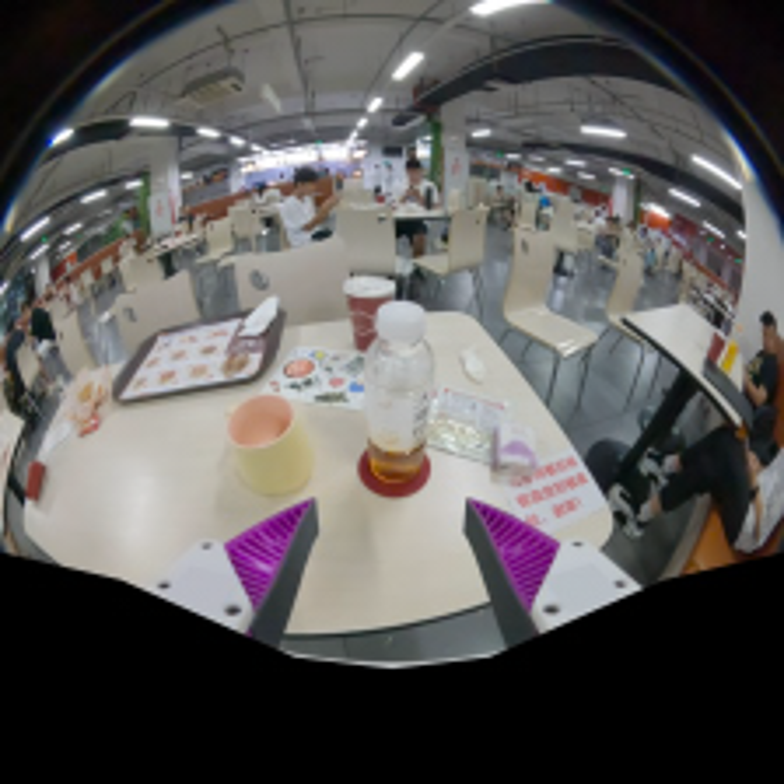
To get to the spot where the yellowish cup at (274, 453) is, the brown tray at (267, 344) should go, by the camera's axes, 11.9 centimeters to the right, 15.3 centimeters down and 25.7 centimeters back.
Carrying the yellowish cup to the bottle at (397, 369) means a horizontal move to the right in the frame.
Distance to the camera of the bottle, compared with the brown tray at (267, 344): closer.
